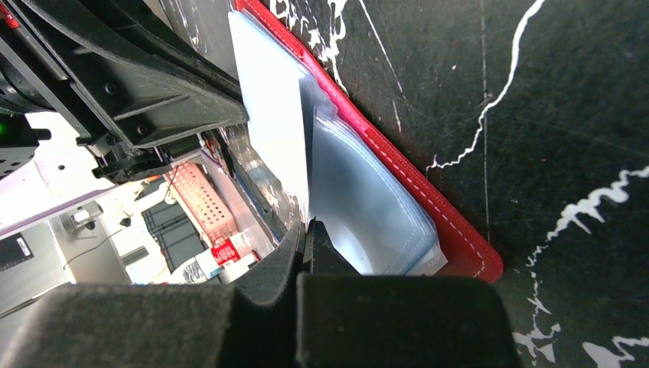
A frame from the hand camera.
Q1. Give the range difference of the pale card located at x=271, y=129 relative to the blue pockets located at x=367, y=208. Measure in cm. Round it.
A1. 5 centimetres

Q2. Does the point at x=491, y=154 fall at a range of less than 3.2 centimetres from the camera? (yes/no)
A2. no

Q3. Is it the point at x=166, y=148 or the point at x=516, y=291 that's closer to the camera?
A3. the point at x=516, y=291

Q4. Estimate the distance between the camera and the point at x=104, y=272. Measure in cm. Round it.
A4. 96 centimetres

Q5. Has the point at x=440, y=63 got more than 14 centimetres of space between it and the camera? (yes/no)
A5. no

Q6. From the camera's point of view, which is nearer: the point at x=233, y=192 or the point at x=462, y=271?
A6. the point at x=462, y=271

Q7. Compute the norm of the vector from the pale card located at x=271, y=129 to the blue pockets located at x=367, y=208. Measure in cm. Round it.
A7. 8 centimetres

